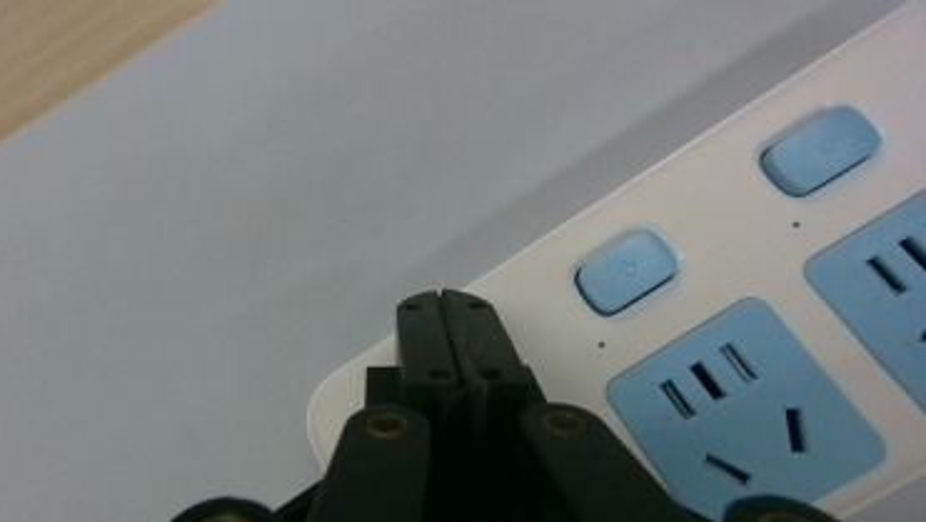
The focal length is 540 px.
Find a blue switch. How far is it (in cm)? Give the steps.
Pixel: (834, 141)
Edge pixels: (805, 126), (835, 175)
Apparent span = √((835 - 805)² + (175 - 126)²) = 57 px
Physical span ≈ 1.1 cm
Depth = focal length × physical span / apparent span = 540 × 1.1 / 57 = 10.4 cm
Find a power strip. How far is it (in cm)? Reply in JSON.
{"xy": [715, 241], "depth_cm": 10.3}
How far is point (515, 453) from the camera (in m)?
0.074
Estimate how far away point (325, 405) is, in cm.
11.4
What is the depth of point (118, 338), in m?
0.168
